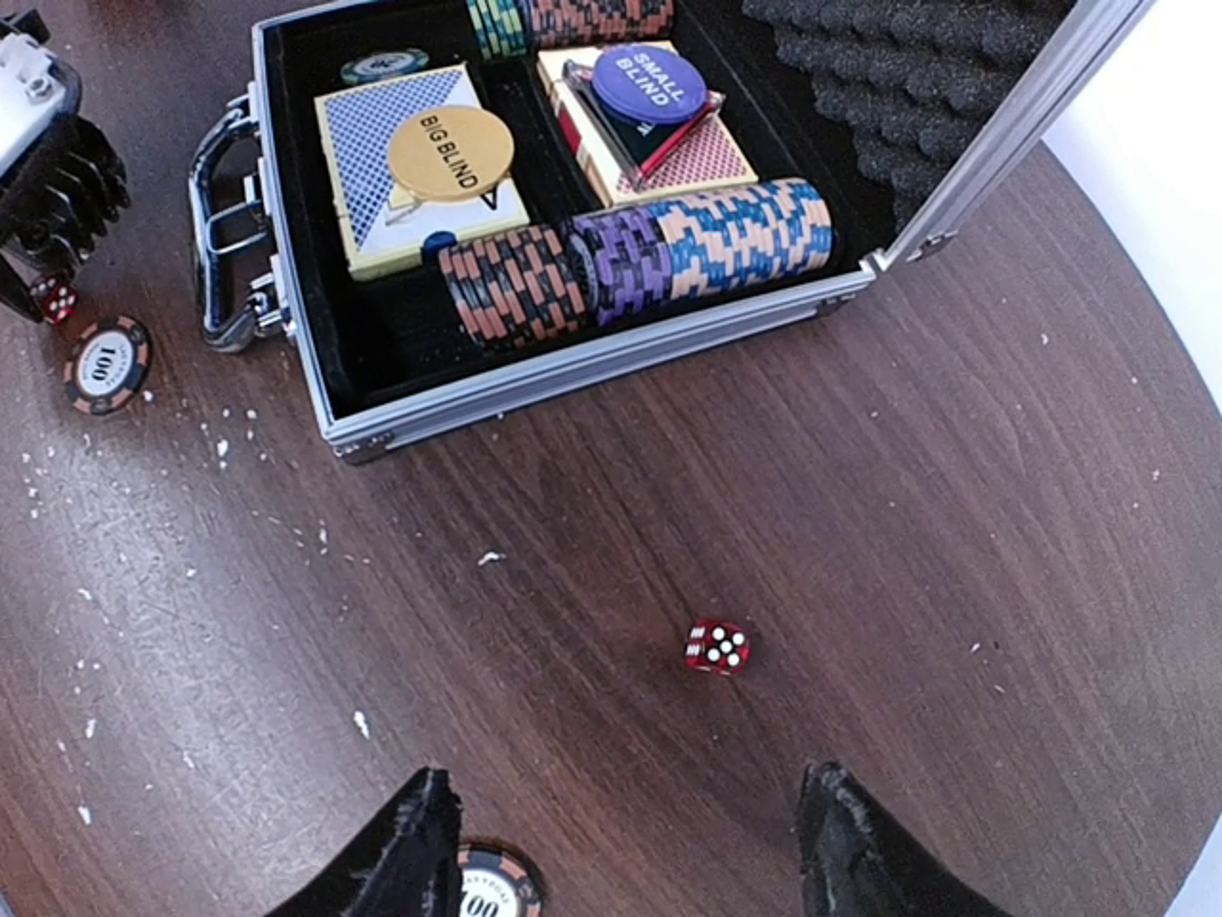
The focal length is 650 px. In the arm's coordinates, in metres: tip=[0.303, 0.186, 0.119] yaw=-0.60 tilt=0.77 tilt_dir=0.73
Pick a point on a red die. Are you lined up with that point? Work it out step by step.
Red die: pixel (718, 648)
Where the gripper would land, going straight down: (556, 736)
Offset right in the image ≈ 0.051 m
Offset up in the image ≈ 0.028 m
Image right, in the arm's axes = (cos(yaw), sin(yaw)) = (cos(-0.60), sin(-0.60)) = (0.825, -0.565)
Image up, in the arm's axes = (-sin(yaw), cos(yaw)) = (0.565, 0.825)
Move = offset right · image right + offset up · image up = 0.051 · (0.825, -0.565) + 0.028 · (0.565, 0.825) = (0.058, -0.006) m
Goal = tip + move = (0.303, 0.186) + (0.058, -0.006) = (0.361, 0.180) m
Length of the move = √(0.058² + (-0.006)²) = 0.058 m
Lined up (within 0.02 m)? 0.058 ≥ 0.02, so no
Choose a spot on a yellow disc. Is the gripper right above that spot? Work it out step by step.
Yellow disc: pixel (451, 153)
Where the gripper would land, going straight down: (556, 736)
Offset right in the image ≈ -0.046 m
Offset up in the image ≈ 0.194 m
Image right, in the arm's axes = (cos(yaw), sin(yaw)) = (cos(-0.60), sin(-0.60)) = (0.825, -0.565)
Image up, in the arm's axes = (-sin(yaw), cos(yaw)) = (0.565, 0.825)
Move = offset right · image right + offset up · image up = -0.046 · (0.825, -0.565) + 0.194 · (0.565, 0.825) = (0.072, 0.186) m
Goal = tip + move = (0.303, 0.186) + (0.072, 0.186) = (0.375, 0.372) m
Length of the move = √(0.072² + 0.186²) = 0.199 m
Lined up (within 0.02 m)? 0.199 ≥ 0.02, so no
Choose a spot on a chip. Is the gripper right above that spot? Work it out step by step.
Chip: pixel (111, 354)
Where the gripper would land, going straight down: (556, 736)
Offset right in the image ≈ -0.175 m
Offset up in the image ≈ 0.123 m
Image right, in the arm's axes = (cos(yaw), sin(yaw)) = (cos(-0.60), sin(-0.60)) = (0.825, -0.565)
Image up, in the arm's axes = (-sin(yaw), cos(yaw)) = (0.565, 0.825)
Move = offset right · image right + offset up · image up = -0.175 · (0.825, -0.565) + 0.123 · (0.565, 0.825) = (-0.075, 0.200) m
Goal = tip + move = (0.303, 0.186) + (-0.075, 0.200) = (0.228, 0.386) m
Length of the move = √((-0.075)² + 0.200²) = 0.214 m
Lined up (within 0.02 m)? 0.214 ≥ 0.02, so no
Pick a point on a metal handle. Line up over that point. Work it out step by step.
Metal handle: pixel (226, 333)
Where the gripper would land, going straight down: (556, 736)
Offset right in the image ≈ -0.120 m
Offset up in the image ≈ 0.125 m
Image right, in the arm's axes = (cos(yaw), sin(yaw)) = (cos(-0.60), sin(-0.60)) = (0.825, -0.565)
Image up, in the arm's axes = (-sin(yaw), cos(yaw)) = (0.565, 0.825)
Move = offset right · image right + offset up · image up = -0.120 · (0.825, -0.565) + 0.125 · (0.565, 0.825) = (-0.028, 0.171) m
Goal = tip + move = (0.303, 0.186) + (-0.028, 0.171) = (0.275, 0.357) m
Length of the move = √((-0.028)² + 0.171²) = 0.173 m
Lined up to begin with (within 0.02 m)? 0.173 ≥ 0.02, so no
